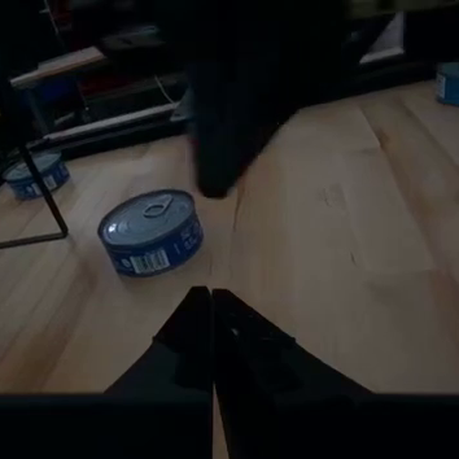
1. What would you say the width of the blue tin at pixel (151,232) is, in centimeters? Digits only.
7.7
